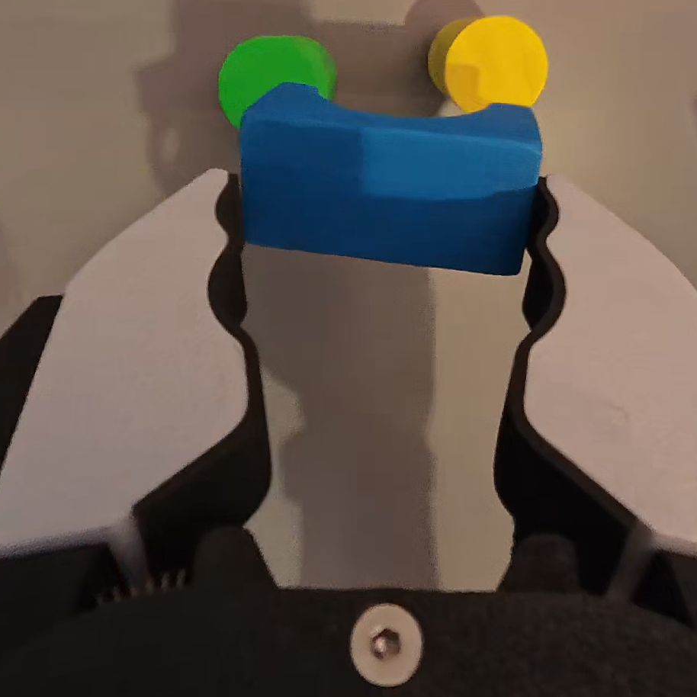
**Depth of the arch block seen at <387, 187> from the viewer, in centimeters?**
Estimated at 11.9 cm.

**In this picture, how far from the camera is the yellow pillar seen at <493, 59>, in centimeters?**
Estimated at 16.1 cm.

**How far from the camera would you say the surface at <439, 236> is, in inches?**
Maybe 4.9 in.

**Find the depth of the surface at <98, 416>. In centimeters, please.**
About 7.8 cm from the camera.

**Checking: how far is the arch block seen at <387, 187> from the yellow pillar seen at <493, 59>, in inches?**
Around 2.9 in.

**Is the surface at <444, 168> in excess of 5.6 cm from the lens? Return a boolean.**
true

